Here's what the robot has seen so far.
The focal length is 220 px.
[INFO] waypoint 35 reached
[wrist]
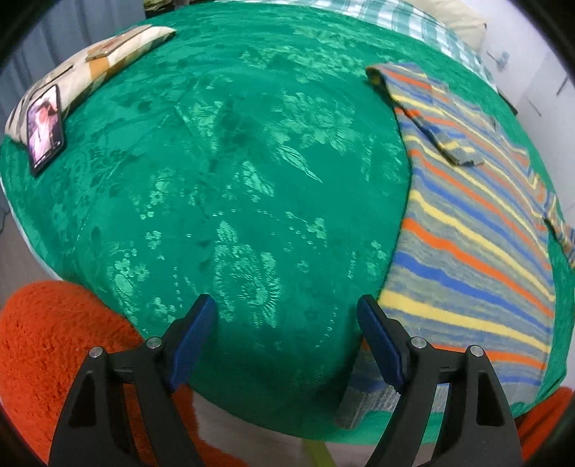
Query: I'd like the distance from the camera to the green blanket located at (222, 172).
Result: Approx. 153 millimetres.
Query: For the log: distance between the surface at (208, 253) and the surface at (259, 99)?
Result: Approx. 163 millimetres.
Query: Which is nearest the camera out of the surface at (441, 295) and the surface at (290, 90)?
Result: The surface at (441, 295).
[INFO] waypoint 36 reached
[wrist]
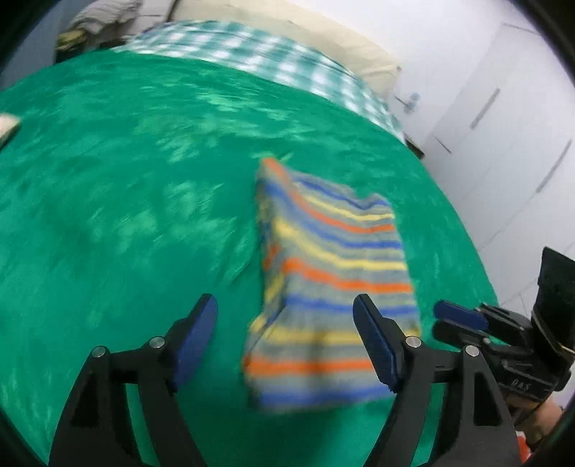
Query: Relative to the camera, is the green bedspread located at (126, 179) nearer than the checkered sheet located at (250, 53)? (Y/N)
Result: Y.
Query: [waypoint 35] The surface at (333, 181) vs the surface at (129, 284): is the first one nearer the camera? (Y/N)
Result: N.
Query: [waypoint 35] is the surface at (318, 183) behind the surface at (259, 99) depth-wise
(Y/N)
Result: N.
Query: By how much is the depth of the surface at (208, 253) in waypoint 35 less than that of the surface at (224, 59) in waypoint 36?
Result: 654 millimetres.
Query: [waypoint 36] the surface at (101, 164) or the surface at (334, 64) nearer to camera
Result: The surface at (101, 164).
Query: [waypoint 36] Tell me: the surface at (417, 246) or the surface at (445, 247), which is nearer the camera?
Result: The surface at (417, 246).
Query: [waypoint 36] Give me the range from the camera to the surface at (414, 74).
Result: Approx. 1169 millimetres.
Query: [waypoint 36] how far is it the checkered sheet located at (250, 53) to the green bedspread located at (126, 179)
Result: Approx. 1114 millimetres.
